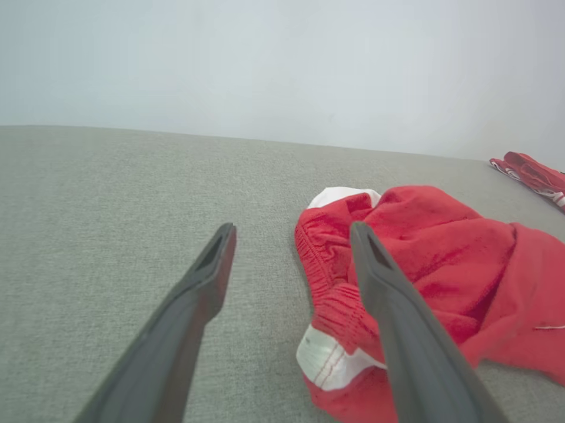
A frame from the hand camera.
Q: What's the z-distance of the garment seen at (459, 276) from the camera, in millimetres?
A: 172
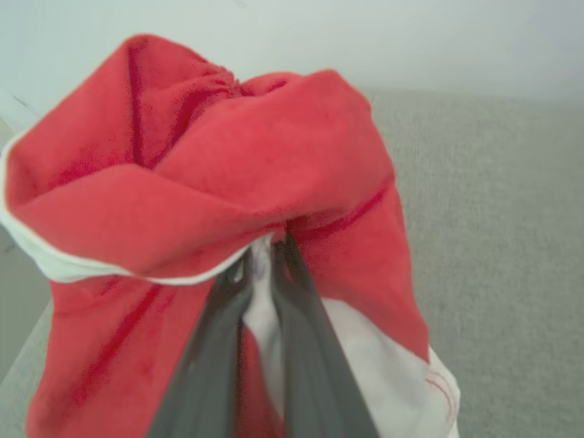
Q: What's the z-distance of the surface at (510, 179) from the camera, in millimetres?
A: 210
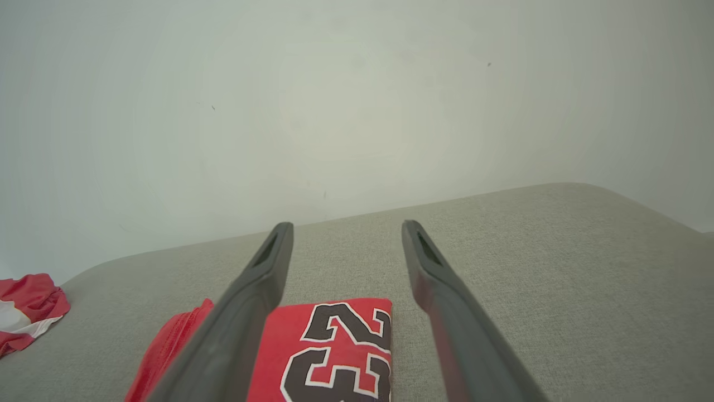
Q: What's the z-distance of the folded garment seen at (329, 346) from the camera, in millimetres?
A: 209
